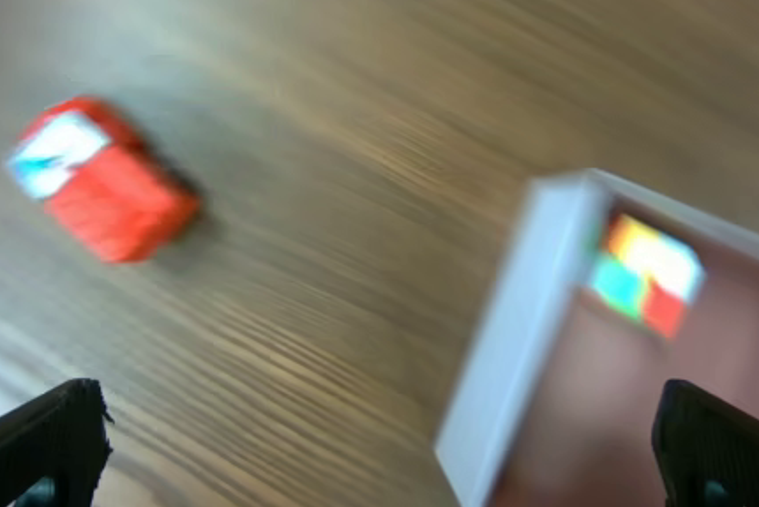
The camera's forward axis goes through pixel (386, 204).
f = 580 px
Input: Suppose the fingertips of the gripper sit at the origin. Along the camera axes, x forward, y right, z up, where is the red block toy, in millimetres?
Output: [200, -155, 53]
